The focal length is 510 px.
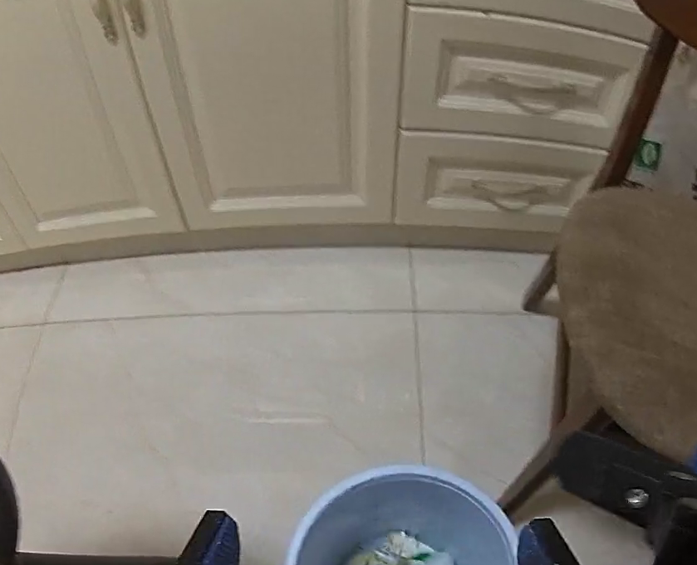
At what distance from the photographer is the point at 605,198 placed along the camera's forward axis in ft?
1.916

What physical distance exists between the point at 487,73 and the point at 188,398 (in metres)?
0.742

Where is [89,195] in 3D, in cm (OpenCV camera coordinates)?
(-51.3, -19.6, 95.3)

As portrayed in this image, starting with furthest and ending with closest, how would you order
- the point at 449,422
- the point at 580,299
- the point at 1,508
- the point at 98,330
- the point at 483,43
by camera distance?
the point at 98,330 → the point at 449,422 → the point at 483,43 → the point at 580,299 → the point at 1,508

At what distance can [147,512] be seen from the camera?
0.758 m

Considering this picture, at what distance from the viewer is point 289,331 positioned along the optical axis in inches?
38.57

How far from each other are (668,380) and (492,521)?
24.4cm

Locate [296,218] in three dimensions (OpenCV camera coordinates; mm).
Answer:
(-101, -127, 1027)

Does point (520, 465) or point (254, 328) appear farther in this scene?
point (254, 328)

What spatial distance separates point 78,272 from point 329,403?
673 mm

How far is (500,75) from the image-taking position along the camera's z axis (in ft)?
2.490

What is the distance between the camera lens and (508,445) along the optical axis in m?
0.828

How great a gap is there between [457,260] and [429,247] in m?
0.065

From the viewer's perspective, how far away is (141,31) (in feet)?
2.266

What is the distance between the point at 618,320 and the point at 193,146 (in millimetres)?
731

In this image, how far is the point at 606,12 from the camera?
64.2 centimetres

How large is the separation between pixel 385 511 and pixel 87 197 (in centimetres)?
81.4

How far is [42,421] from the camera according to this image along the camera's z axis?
0.864 m

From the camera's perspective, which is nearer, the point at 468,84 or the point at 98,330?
the point at 468,84

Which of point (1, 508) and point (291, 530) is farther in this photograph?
point (291, 530)

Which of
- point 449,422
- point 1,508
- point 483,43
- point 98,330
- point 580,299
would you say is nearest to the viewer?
point 1,508

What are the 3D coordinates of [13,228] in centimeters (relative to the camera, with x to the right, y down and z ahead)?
(-73.8, -15.9, 99.5)

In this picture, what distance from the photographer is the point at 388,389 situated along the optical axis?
0.899 meters
